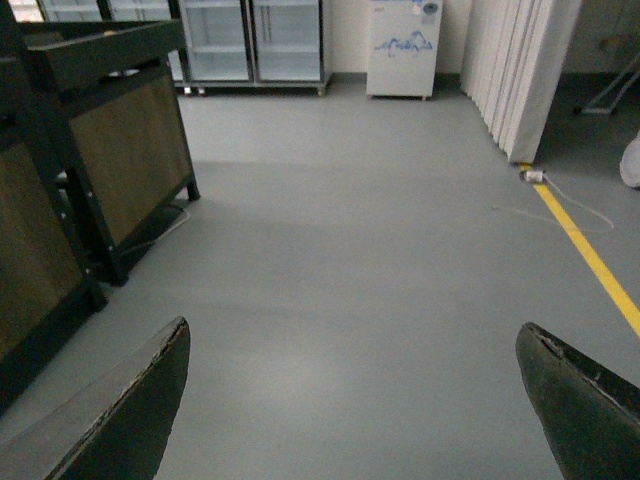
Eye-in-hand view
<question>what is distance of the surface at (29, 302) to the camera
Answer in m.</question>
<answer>0.949 metres</answer>
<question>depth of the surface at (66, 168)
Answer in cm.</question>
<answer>104.0 centimetres</answer>
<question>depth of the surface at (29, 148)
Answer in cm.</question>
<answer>93.5 centimetres</answer>
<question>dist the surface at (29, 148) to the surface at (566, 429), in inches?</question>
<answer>45.7 inches</answer>
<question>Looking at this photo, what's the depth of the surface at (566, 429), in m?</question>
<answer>0.082 metres</answer>
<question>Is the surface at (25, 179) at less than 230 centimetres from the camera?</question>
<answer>yes</answer>
